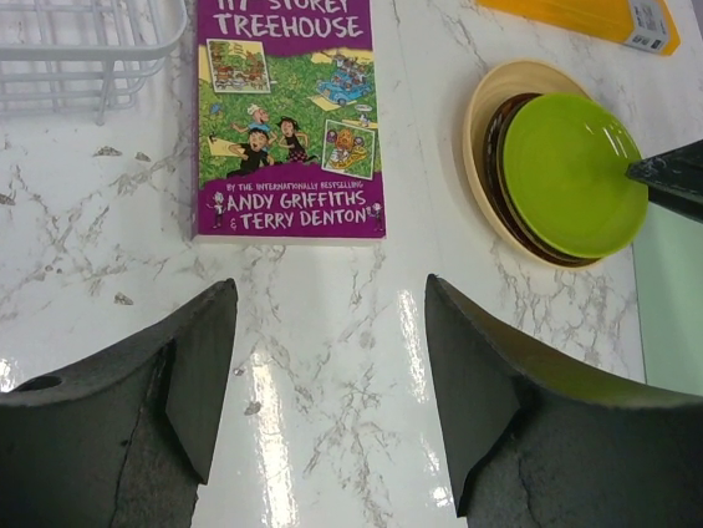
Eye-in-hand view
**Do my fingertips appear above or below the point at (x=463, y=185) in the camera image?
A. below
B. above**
A

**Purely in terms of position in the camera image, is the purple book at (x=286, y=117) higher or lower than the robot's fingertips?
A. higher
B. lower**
A

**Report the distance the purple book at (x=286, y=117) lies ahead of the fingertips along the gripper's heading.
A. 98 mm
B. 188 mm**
B

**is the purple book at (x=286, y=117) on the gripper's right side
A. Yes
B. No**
B

